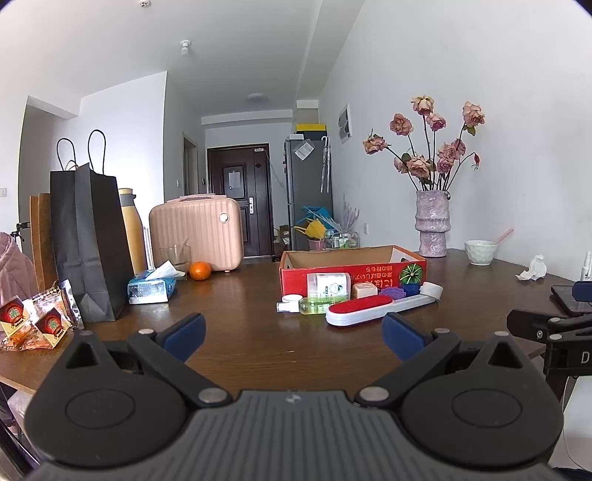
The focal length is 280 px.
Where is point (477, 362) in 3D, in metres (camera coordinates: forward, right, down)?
(0.067, 0.057, 0.036)

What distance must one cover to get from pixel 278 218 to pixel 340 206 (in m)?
2.196

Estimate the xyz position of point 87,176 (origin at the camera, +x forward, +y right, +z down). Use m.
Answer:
(0.422, -0.410, -0.138)

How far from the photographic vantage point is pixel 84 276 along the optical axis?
0.443 metres

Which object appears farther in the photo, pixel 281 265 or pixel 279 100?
pixel 279 100

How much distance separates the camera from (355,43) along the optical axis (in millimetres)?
1890

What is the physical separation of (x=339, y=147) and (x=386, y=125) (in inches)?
49.12

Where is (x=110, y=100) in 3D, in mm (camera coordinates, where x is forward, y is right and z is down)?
(2528, -2309, -1830)

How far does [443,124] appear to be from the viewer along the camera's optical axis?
0.699 metres

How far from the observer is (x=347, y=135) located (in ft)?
8.191

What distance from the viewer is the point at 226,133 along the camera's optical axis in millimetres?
4844

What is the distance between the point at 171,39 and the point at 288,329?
9.476 feet

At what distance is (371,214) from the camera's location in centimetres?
215.8

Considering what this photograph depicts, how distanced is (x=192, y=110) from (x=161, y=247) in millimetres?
3947

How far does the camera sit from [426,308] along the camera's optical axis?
471mm

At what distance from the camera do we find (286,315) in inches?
19.74

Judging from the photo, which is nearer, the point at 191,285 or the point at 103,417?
the point at 103,417

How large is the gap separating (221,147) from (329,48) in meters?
3.121

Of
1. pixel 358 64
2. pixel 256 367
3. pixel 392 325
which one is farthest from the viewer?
pixel 358 64

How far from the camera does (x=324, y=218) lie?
2980 millimetres

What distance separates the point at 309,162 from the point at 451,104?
8.296 ft

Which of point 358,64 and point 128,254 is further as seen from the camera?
point 358,64

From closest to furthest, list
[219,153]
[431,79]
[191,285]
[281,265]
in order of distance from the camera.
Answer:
1. [281,265]
2. [191,285]
3. [431,79]
4. [219,153]
